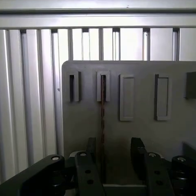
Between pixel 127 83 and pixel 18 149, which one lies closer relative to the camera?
pixel 127 83

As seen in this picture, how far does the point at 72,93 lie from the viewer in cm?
19.3

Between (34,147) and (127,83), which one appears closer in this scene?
(127,83)

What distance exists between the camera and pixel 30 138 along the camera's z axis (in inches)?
8.63

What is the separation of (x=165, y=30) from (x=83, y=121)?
6.27 inches

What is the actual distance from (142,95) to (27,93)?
0.151 metres

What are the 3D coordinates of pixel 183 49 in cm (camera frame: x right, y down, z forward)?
(11.2, -6.4, 21.0)

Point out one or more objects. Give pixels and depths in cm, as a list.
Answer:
- tray (183, 122): 21.1 cm

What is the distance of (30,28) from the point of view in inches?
8.19

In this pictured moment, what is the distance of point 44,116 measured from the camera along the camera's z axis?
0.216 metres

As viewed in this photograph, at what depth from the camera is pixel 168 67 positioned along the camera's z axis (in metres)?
0.203

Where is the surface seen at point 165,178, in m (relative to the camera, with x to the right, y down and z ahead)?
(0.034, 0.040, 0.079)

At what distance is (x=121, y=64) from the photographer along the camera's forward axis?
203 mm

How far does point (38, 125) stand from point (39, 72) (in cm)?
7.0

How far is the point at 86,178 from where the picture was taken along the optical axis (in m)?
0.081

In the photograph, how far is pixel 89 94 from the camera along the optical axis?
8.10 inches
